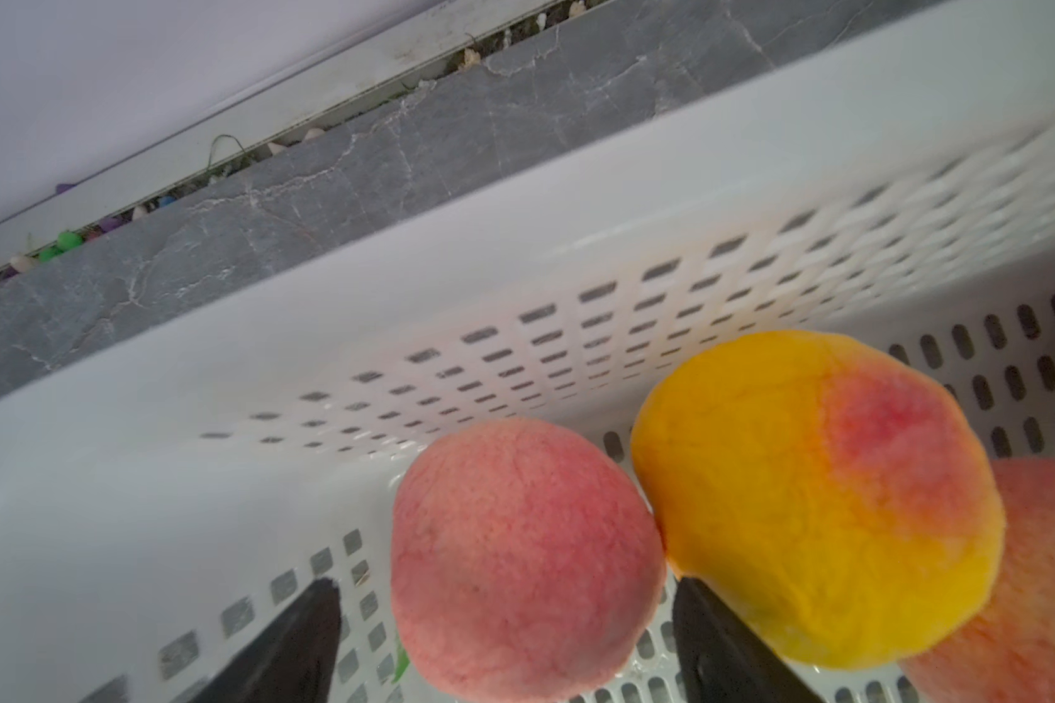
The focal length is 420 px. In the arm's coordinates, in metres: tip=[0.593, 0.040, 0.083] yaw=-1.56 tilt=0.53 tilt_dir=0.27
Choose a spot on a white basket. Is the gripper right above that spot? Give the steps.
White basket: pixel (91, 470)
Spot straight below the gripper: (505, 607)
Offset right in the image ≈ -0.071 m
Offset up in the image ≈ 0.032 m
Image right, in the arm's axes = (cos(yaw), sin(yaw)) = (cos(-1.56), sin(-1.56)) = (0.011, -1.000)
Image up, in the arm's axes = (-sin(yaw), cos(yaw)) = (1.000, 0.011)
Move = offset right × image right + offset up × image up = -0.071 × (0.011, -1.000) + 0.032 × (1.000, 0.011) = (0.031, 0.071) m
Target = tip + move = (0.593, 0.040) + (0.031, 0.071) = (0.624, 0.111) m
Distance to move = √(0.031² + 0.071²) = 0.077 m
Lined up (within 0.02 m)? 0.077 ≥ 0.02, so no
